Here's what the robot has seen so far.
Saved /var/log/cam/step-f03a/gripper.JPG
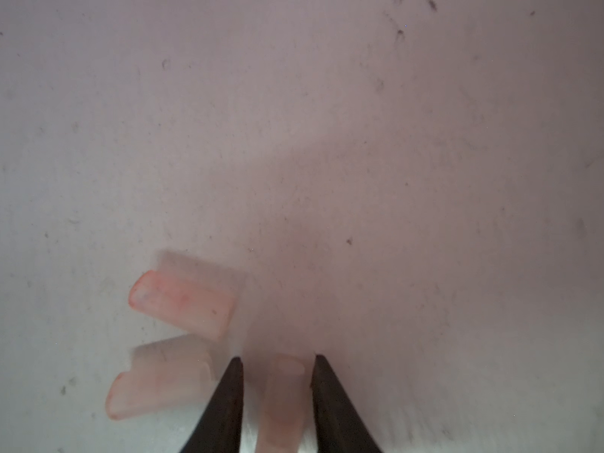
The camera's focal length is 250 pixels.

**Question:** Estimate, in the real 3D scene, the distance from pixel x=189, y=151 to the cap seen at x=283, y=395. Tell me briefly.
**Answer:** My estimate is 10.0 centimetres.

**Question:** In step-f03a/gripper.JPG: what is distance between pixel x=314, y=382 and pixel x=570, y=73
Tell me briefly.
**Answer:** 14.3 centimetres

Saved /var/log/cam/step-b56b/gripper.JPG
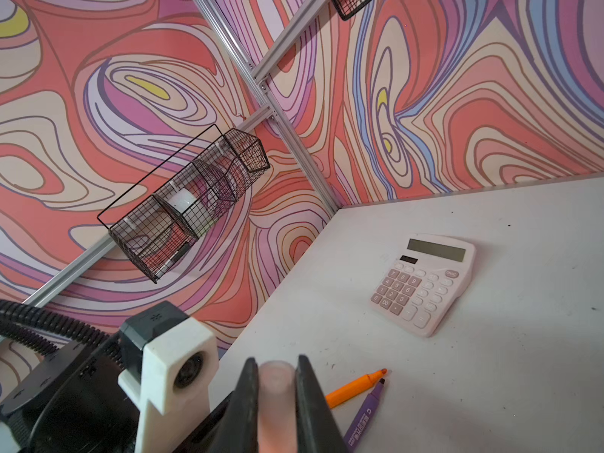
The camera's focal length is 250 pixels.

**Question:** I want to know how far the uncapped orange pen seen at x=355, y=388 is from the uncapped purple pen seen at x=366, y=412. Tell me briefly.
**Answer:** About 3.4 centimetres apart.

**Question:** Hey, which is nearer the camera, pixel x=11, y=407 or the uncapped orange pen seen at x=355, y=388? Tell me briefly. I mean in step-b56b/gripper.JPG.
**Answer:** Pixel x=11, y=407 is closer.

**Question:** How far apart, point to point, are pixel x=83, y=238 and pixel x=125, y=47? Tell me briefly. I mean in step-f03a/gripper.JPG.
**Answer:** ~8.2 centimetres

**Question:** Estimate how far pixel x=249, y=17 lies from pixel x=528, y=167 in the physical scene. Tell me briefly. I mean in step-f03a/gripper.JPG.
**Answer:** Approximately 12.5 centimetres.

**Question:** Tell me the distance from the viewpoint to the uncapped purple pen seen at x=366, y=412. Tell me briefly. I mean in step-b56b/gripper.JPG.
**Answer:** About 32.9 centimetres from the camera.

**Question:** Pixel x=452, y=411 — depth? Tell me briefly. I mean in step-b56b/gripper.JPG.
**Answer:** Depth: 29.5 centimetres.

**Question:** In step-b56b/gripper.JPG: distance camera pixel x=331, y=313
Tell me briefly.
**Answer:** I'd say 50.9 centimetres.

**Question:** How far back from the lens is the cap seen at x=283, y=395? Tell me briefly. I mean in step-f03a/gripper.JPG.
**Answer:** It's 9.8 centimetres away.

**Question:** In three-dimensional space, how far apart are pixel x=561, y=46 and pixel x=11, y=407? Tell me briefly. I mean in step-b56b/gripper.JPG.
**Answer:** The distance is about 68.4 centimetres.

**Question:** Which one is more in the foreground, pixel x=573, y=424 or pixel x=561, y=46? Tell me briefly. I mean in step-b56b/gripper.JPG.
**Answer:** The nearer one is pixel x=573, y=424.

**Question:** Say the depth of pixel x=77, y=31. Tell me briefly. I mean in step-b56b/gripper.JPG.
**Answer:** 51.0 centimetres or so.

